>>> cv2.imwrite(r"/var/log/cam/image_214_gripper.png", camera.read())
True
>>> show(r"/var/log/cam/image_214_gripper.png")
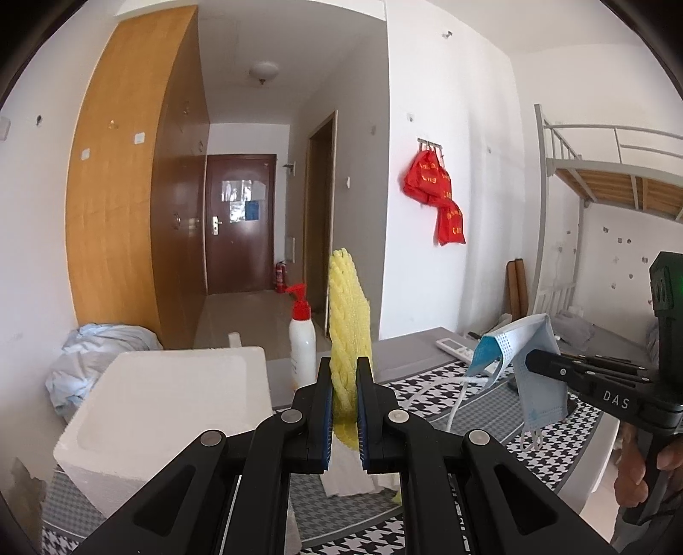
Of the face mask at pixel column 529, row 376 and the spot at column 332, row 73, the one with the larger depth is the spot at column 332, row 73.
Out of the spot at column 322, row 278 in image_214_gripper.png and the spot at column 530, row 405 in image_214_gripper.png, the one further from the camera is the spot at column 322, row 278 in image_214_gripper.png.
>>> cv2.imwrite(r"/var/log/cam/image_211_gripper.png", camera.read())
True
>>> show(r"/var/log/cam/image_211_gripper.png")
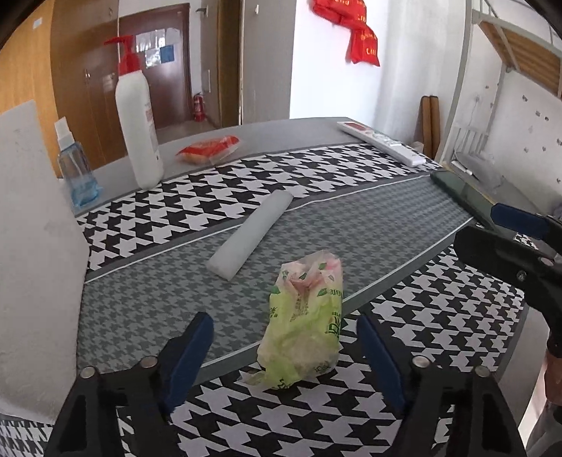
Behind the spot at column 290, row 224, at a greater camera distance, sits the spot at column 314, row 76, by 0.93 m.
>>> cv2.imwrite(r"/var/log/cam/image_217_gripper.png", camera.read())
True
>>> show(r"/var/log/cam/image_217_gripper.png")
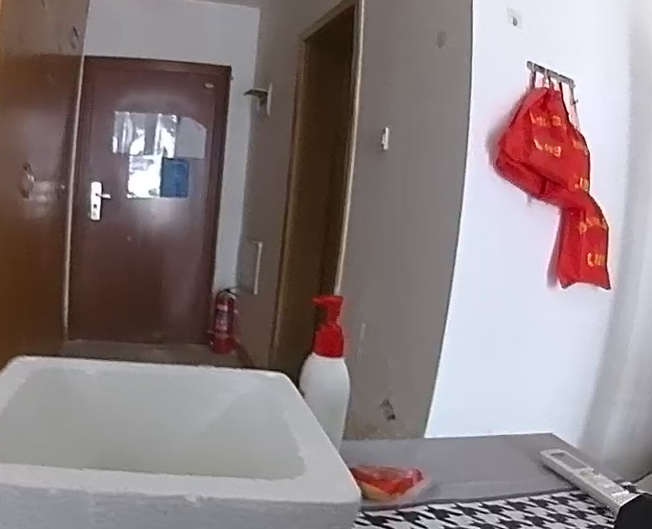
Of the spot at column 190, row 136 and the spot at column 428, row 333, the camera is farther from the spot at column 190, row 136.
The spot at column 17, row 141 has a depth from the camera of 1.63 m.
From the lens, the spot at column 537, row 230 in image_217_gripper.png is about 1.67 m away.
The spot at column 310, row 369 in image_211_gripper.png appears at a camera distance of 0.09 m.
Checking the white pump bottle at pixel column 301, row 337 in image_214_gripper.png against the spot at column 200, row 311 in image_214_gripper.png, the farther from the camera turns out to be the spot at column 200, row 311 in image_214_gripper.png.
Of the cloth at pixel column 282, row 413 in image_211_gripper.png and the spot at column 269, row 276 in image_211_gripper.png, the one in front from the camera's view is the cloth at pixel column 282, row 413 in image_211_gripper.png.
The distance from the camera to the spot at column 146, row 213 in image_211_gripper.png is 0.22 m.
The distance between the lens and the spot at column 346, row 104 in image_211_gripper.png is 1.36 m.
